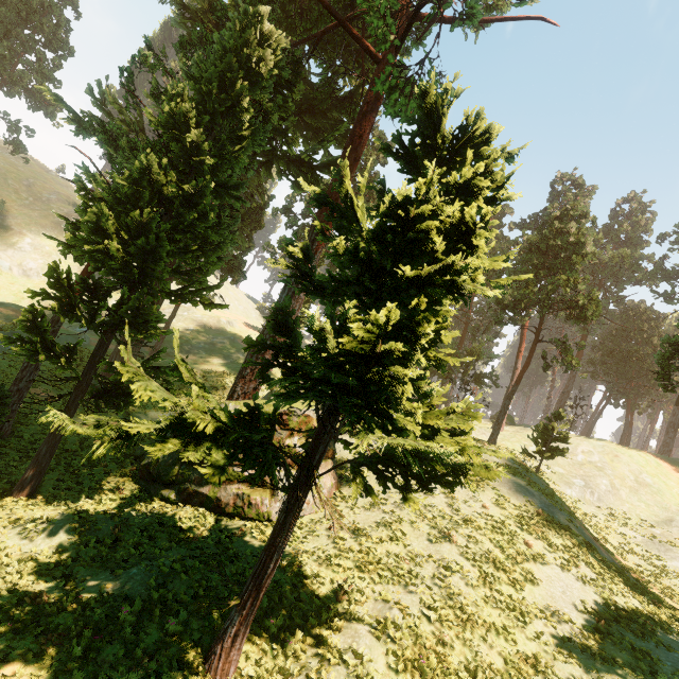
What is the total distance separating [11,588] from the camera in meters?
10.0

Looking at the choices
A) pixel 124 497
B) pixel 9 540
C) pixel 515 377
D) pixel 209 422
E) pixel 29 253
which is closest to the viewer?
pixel 209 422

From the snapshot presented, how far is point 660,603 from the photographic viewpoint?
54.7 ft

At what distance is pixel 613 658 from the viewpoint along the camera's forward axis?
11.3 meters

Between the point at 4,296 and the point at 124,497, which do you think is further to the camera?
the point at 4,296

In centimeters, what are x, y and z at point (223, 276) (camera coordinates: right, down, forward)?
(-1301, -707, 3803)

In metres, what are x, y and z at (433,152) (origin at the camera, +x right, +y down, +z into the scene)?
(2.73, -5.45, 9.88)

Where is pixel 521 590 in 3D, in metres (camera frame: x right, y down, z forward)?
(7.16, 9.88, 13.37)

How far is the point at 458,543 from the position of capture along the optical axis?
47.8 ft

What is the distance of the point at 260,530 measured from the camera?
14.4 meters

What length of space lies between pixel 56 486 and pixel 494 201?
21.3 meters

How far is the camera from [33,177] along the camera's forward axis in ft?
223

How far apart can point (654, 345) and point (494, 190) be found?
59498 mm

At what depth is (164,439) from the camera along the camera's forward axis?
6531 millimetres

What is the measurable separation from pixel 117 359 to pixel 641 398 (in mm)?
72745

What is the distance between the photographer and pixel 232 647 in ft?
27.4

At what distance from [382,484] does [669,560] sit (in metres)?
27.9

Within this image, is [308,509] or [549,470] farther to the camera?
[549,470]

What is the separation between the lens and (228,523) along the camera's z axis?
15.0 metres

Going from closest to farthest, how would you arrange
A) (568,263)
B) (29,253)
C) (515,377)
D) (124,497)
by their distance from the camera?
(124,497)
(568,263)
(515,377)
(29,253)

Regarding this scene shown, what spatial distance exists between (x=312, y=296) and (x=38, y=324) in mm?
10212

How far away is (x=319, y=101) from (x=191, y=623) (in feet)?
105
